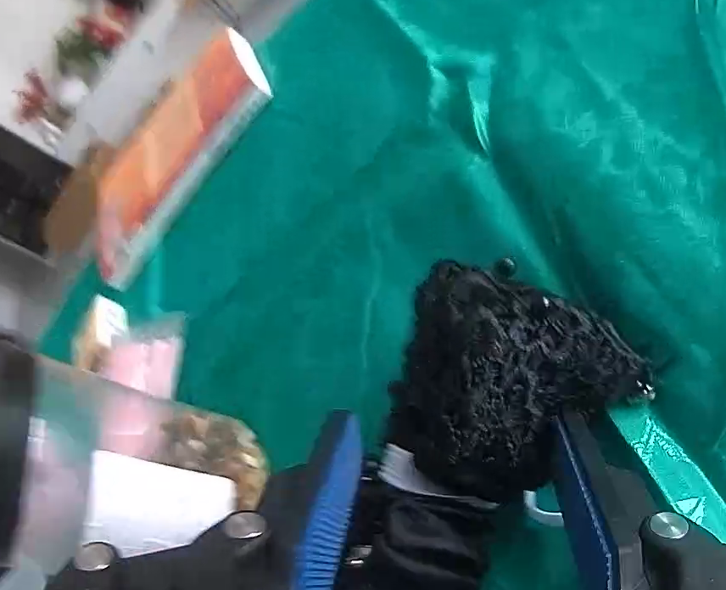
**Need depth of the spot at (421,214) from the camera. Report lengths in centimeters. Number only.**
18.3

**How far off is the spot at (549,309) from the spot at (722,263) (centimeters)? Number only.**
4.8

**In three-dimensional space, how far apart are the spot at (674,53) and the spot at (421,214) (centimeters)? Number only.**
10.5

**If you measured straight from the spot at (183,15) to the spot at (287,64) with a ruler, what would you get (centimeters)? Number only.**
251.8

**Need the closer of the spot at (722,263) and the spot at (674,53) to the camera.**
spot at (722,263)

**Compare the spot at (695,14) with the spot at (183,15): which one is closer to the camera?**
spot at (695,14)

